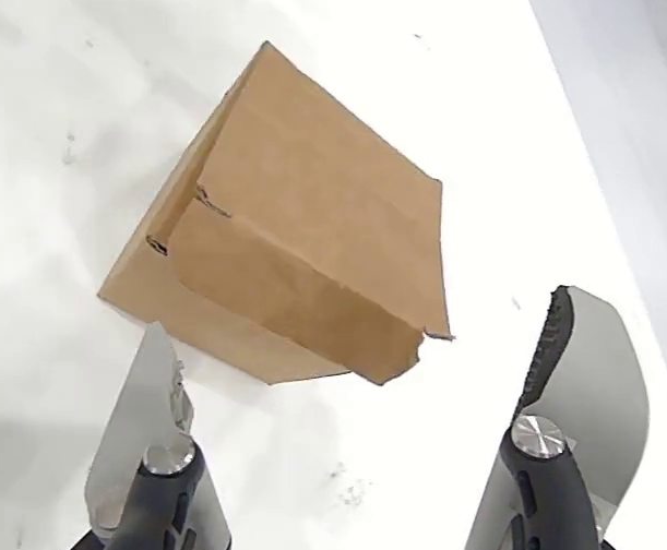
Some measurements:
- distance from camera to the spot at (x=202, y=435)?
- It's roughly 8.6 inches from the lens.
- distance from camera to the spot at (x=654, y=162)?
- It's roughly 74.5 inches from the lens.
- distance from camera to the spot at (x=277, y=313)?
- It's roughly 5.8 inches from the lens.
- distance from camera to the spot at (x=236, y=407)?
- It's roughly 8.9 inches from the lens.
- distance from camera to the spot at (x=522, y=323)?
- It's roughly 13.0 inches from the lens.
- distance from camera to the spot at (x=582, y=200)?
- It's roughly 15.3 inches from the lens.
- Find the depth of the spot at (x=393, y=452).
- It's 10.3 inches away.
